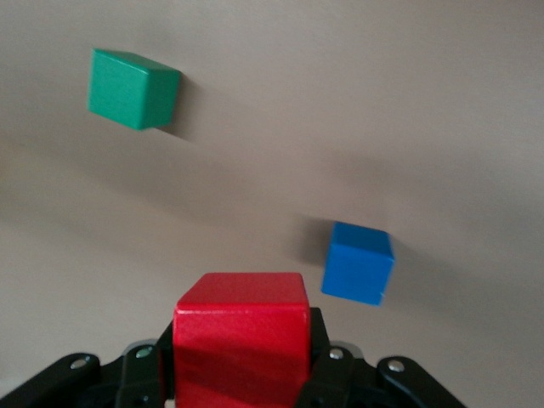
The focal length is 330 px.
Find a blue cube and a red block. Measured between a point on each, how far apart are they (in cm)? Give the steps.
Blue cube: at (358, 262), depth ≈ 26.2 cm
Red block: at (241, 336), depth ≈ 11.9 cm
Difference in the image plane ≈ 7.9 cm
Depth difference = 26.2 − 11.9 = 14.3 cm
Total distance = √(difference in the image plane² + depth difference²) = √(7.9² + 14.3²) = 16.3 cm
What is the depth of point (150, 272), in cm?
37.1
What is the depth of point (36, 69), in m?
0.315
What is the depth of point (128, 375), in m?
0.103
